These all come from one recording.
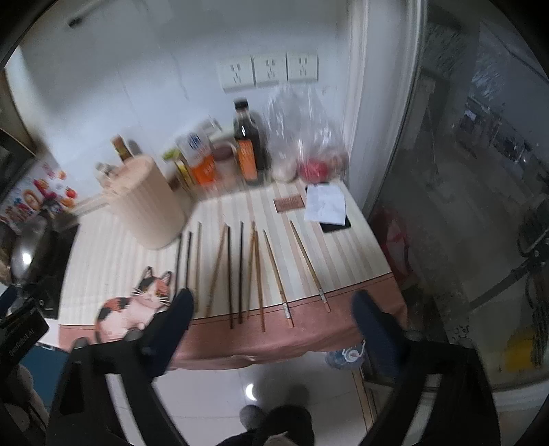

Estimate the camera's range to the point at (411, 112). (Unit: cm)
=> 37.8
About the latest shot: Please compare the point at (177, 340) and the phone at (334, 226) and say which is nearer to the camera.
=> point at (177, 340)
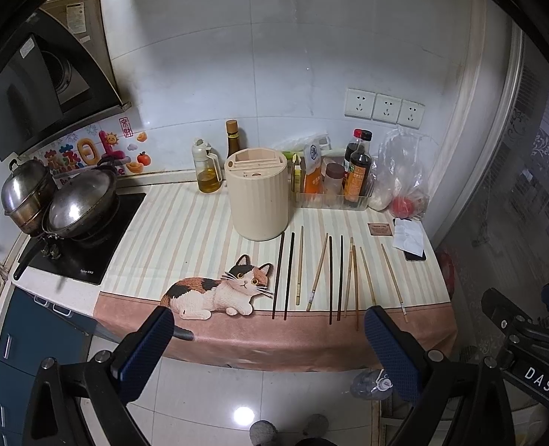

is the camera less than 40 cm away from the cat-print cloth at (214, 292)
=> Nope.
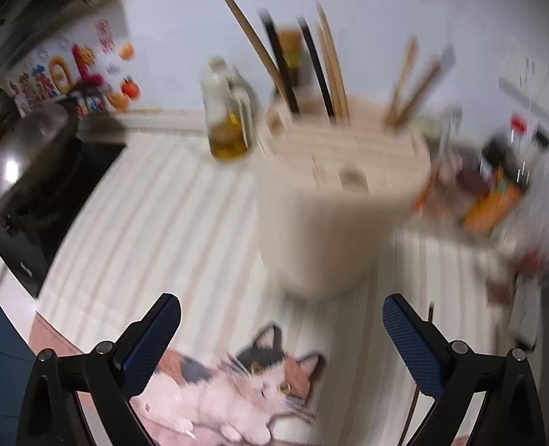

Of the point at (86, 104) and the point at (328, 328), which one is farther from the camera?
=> point at (86, 104)
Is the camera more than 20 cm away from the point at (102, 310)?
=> Yep.
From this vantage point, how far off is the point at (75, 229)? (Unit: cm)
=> 36.0
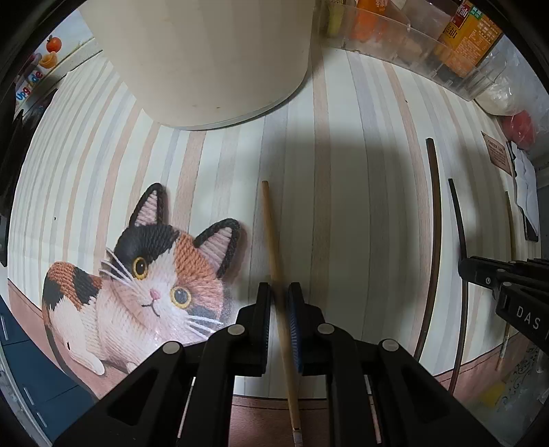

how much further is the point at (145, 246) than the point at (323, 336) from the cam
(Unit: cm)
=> 5.9
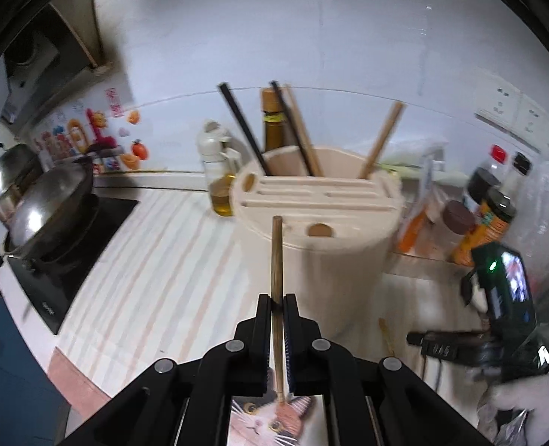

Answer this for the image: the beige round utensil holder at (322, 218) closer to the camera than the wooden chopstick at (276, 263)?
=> Nope.
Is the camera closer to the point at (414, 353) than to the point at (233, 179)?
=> Yep.
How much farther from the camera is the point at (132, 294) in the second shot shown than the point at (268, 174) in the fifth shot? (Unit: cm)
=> 28.8
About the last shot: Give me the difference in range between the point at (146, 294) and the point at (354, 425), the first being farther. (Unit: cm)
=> 30.4
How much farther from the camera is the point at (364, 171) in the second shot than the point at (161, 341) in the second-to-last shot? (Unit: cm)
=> 47.1
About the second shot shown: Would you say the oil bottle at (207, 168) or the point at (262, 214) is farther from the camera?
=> oil bottle at (207, 168)
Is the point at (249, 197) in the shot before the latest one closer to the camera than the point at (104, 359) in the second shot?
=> Nope.
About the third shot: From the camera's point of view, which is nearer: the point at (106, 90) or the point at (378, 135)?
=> point at (378, 135)
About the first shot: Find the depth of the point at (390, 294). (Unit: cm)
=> 39.8
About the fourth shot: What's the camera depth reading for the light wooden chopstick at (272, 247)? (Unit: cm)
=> 13.1
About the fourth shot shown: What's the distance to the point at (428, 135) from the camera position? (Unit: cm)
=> 14.4
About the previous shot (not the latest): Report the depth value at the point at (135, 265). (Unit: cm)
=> 12.9
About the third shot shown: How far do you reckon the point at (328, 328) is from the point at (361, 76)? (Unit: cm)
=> 36.7
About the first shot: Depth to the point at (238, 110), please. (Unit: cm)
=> 42.7
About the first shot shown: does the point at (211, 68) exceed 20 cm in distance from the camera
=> Yep.
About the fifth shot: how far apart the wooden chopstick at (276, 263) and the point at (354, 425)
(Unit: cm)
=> 9.6
